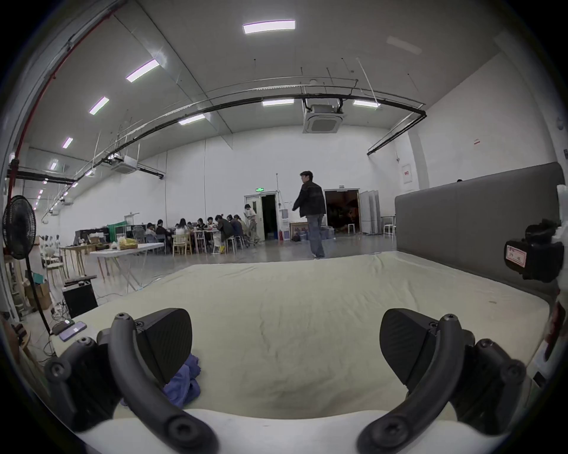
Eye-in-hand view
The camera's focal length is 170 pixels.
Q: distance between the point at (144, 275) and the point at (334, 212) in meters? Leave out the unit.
7.44
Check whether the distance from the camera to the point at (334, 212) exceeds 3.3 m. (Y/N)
Y
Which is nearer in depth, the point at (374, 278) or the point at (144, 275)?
point at (374, 278)
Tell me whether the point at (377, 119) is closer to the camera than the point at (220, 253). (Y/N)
N
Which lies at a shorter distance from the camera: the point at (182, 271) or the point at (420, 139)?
point at (182, 271)
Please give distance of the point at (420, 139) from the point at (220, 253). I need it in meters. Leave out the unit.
9.85
